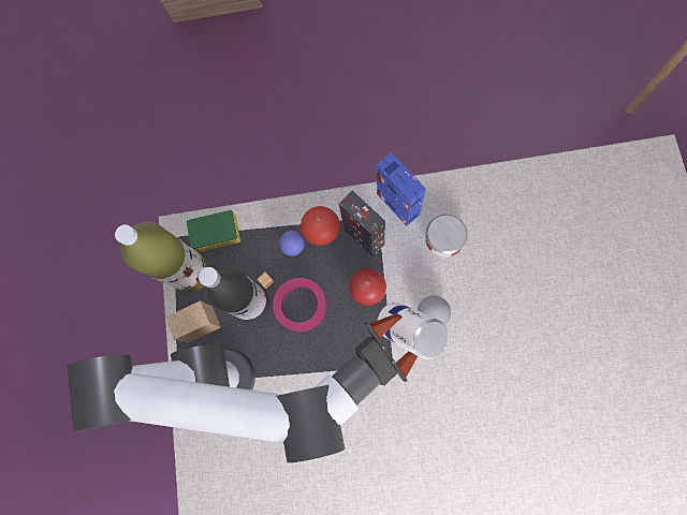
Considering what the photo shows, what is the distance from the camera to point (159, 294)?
1.95m

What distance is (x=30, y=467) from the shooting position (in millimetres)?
1840

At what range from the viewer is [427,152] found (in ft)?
6.55

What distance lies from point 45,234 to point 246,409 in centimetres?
156.7

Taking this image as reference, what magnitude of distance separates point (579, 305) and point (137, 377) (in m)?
0.84

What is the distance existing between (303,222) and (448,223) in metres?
0.30

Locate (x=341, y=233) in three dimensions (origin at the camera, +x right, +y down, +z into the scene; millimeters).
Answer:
(-3, -52, 1174)

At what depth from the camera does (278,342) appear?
1.13 metres

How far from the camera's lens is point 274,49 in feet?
7.01

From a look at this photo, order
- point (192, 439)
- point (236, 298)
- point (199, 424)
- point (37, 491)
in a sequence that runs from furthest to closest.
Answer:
point (37, 491) → point (192, 439) → point (236, 298) → point (199, 424)

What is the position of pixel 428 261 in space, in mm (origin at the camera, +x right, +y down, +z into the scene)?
(179, 8, 1148)

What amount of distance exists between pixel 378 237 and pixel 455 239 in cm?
17.5

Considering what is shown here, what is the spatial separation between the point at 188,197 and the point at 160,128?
1.020 ft

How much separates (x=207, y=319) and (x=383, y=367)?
0.38 metres

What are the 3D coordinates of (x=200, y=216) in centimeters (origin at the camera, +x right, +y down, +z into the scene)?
(-31.5, -9.1, 120.5)

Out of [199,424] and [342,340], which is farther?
[342,340]

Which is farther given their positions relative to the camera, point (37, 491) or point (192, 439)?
point (37, 491)

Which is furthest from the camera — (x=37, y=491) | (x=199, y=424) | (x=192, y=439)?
(x=37, y=491)

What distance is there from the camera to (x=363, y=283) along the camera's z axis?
1.08 m

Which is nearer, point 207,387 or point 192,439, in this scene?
point 207,387

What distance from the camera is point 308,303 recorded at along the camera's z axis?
114.5 cm

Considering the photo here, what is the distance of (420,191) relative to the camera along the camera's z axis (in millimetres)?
1008

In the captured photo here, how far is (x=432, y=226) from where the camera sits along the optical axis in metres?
1.13
